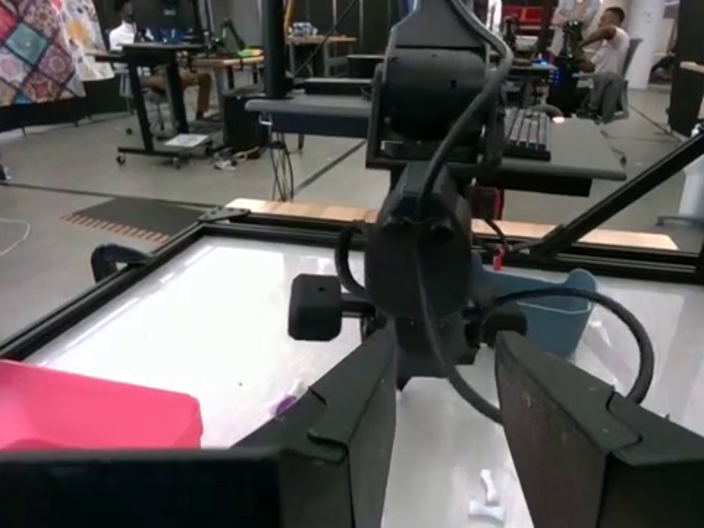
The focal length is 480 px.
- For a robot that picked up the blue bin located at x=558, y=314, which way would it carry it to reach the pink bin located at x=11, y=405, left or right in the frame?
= left
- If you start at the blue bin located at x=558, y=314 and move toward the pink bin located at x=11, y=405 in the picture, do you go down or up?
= down
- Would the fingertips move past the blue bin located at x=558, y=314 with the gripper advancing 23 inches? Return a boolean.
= True
